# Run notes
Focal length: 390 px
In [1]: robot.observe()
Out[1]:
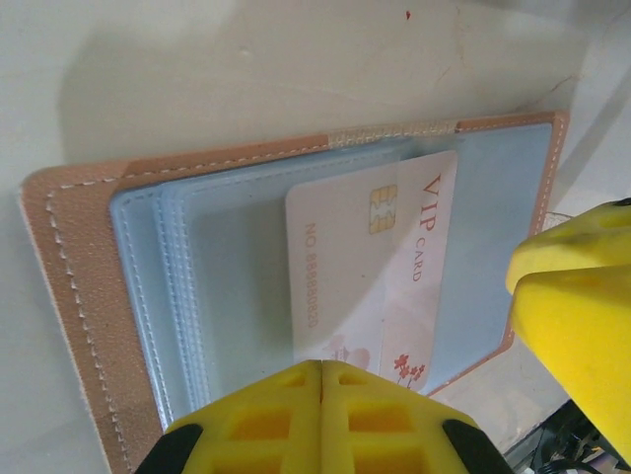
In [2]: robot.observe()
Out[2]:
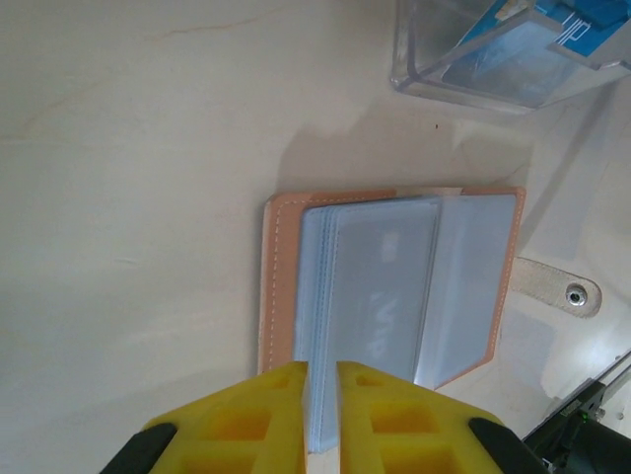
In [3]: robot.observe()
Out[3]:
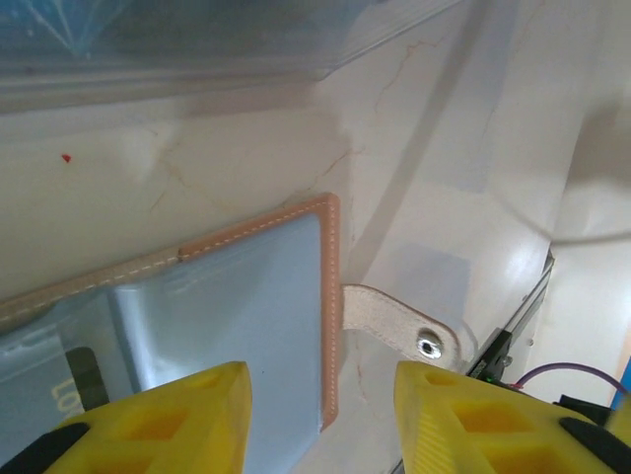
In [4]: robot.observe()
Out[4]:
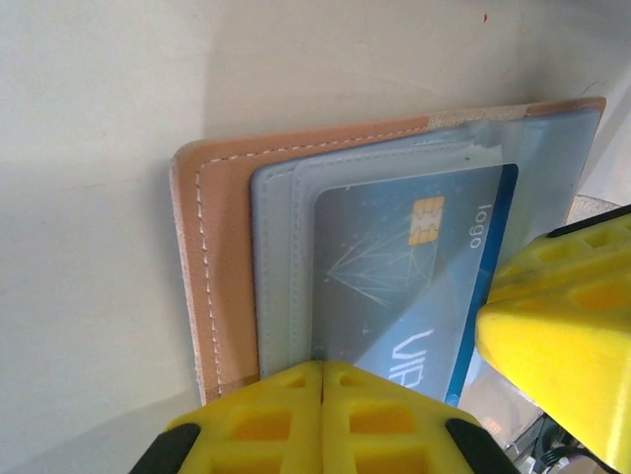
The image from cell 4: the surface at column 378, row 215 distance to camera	3.3 inches.
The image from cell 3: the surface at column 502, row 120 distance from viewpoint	9.6 inches.
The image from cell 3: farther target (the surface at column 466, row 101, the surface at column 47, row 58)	The surface at column 466, row 101.
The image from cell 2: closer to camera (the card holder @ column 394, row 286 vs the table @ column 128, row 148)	The table.
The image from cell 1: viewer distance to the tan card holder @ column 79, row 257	2.6 inches.
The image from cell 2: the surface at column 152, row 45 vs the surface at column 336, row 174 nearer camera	The surface at column 152, row 45.
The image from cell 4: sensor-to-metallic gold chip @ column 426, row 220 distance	3.7 inches.
